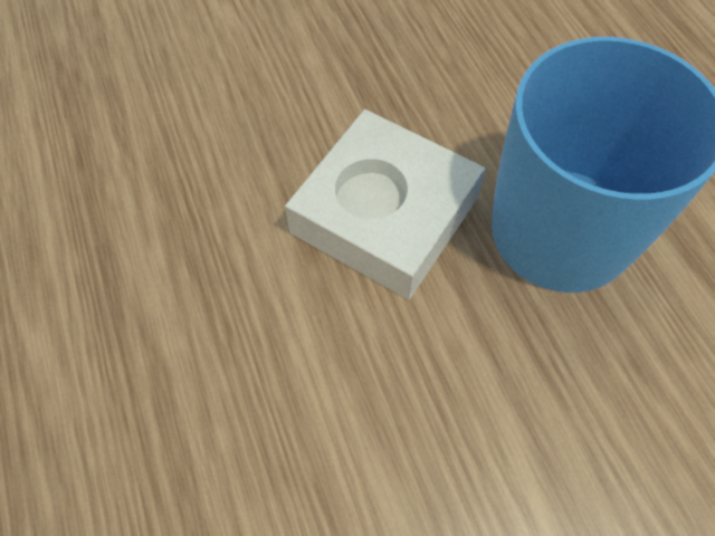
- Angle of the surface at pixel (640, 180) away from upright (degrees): 5
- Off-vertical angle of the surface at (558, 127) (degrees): 4
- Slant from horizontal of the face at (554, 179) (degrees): 90
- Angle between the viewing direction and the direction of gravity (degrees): 28
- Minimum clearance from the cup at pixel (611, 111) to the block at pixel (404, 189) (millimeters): 8
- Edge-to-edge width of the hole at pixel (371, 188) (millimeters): 37
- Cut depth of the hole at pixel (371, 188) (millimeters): 12
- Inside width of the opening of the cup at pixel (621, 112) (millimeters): 80
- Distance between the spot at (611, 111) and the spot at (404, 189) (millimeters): 107
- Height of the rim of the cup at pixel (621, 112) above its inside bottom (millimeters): 88
